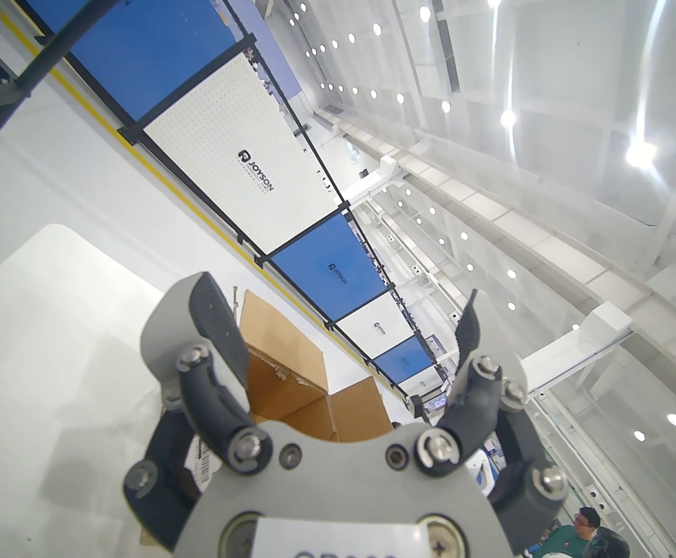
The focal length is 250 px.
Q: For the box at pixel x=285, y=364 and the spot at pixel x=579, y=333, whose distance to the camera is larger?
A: The spot at pixel x=579, y=333
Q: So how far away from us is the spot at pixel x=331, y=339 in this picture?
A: About 11.8 ft
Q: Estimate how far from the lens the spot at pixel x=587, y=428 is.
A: About 25.0 ft
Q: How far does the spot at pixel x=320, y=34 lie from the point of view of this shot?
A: About 32.6 ft
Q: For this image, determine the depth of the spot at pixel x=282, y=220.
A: About 8.4 ft
